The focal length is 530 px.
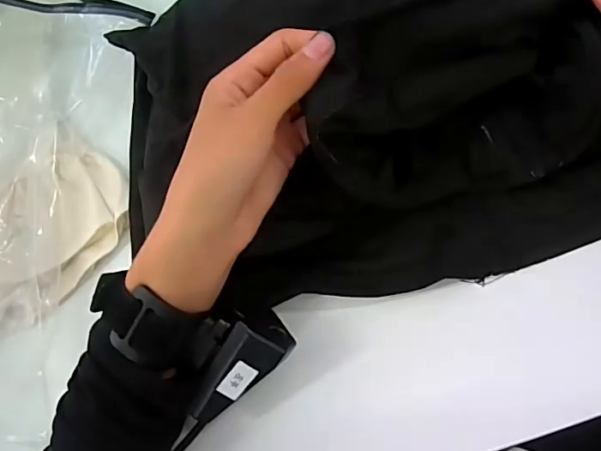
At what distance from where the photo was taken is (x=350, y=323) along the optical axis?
287 mm

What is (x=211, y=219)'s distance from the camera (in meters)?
0.24

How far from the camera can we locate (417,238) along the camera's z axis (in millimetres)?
278

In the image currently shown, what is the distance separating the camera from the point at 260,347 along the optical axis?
0.855 feet

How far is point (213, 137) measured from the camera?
9.49 inches

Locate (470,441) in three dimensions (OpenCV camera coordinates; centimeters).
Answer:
(9.2, 11.8, 26.2)

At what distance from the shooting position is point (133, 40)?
13.01 inches

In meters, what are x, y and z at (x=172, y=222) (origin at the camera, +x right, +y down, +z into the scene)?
(-0.059, -0.003, 0.239)

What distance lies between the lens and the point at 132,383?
253 millimetres

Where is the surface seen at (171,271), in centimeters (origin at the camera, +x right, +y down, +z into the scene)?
(-6.1, 2.0, 24.1)

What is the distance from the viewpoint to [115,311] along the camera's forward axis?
0.823ft

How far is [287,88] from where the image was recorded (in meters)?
0.24
